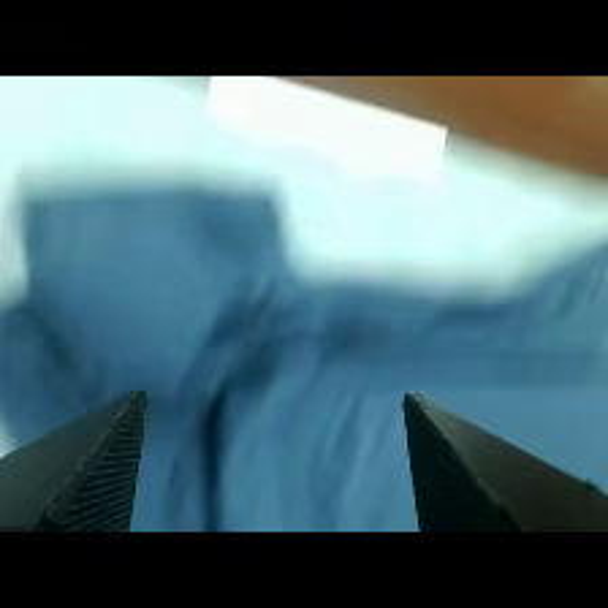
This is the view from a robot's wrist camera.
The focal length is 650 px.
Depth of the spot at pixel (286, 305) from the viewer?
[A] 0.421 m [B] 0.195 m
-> [A]
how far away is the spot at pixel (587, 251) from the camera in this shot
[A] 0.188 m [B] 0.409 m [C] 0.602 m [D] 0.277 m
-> [C]
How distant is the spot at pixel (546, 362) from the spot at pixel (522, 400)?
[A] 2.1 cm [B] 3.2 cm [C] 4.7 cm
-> [C]
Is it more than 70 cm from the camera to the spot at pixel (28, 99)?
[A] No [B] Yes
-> [A]
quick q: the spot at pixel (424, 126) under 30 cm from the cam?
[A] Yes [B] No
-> [B]
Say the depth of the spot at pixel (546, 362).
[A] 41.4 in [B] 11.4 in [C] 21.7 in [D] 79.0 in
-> [C]
